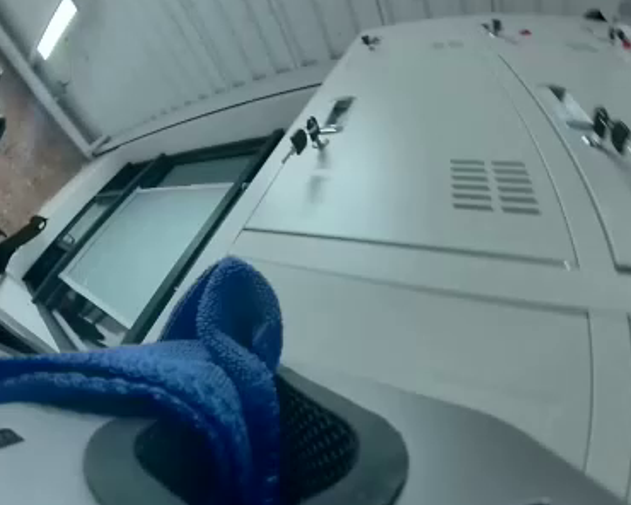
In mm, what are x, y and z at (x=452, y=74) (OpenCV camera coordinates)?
(222, -260, 333)

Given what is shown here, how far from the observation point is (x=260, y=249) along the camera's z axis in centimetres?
21.4

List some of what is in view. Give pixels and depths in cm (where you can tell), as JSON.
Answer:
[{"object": "cloth", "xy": [215, 396]}, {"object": "vented locker doors", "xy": [423, 161], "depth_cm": 22.8}]

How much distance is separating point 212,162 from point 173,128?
67.0cm

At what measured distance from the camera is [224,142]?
2339 mm

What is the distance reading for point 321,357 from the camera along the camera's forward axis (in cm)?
14.7

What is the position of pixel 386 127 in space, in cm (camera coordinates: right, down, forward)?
(8.6, -14.2, 28.1)

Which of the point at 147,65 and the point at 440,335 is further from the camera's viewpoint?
the point at 147,65

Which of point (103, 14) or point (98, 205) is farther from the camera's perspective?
point (98, 205)

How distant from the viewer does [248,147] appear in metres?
2.181

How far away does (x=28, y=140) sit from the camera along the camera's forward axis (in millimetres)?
2005

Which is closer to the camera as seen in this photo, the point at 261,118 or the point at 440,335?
the point at 440,335

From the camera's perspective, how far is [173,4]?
1.450 metres

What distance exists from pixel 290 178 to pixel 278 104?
202.2 centimetres

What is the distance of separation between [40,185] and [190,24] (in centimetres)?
317.2

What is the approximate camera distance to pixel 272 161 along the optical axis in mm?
303

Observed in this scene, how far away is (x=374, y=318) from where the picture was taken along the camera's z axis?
15.5 centimetres

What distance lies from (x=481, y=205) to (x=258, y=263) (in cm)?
17.6
